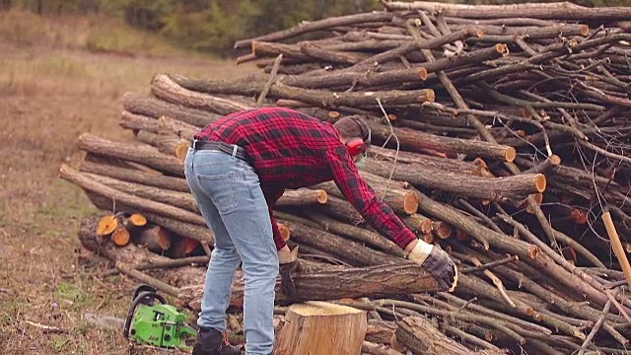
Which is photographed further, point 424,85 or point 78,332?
point 424,85

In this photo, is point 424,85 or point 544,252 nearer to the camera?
point 544,252

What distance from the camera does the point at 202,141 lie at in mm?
9555

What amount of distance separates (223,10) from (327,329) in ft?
130

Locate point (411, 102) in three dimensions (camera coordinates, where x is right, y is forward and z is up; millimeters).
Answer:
(837, 14617, 657)

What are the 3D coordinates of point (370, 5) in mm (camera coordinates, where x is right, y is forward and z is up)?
(1462, 44844, 4597)

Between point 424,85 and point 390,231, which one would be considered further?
point 424,85

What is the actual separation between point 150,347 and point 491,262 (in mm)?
2767

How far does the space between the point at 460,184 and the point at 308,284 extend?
3048mm

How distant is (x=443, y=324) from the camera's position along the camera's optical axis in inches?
470

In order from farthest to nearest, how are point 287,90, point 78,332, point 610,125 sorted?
point 287,90 → point 610,125 → point 78,332

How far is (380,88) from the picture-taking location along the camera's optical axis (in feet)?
53.0

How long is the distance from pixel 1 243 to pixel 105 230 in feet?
4.44

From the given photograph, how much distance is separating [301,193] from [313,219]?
36 centimetres

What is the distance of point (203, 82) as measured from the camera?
19187mm

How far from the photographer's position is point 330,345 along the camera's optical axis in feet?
32.6

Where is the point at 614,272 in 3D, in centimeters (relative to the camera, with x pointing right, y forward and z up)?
(231, 1295, -73)

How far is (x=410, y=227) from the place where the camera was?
13.1m

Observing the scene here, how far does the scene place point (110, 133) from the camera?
3114cm

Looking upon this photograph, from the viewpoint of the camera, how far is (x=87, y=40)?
153 feet

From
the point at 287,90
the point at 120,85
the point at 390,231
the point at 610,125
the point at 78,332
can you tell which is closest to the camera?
the point at 390,231

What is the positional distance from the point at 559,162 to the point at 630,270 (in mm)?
3081

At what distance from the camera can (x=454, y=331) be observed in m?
11.7
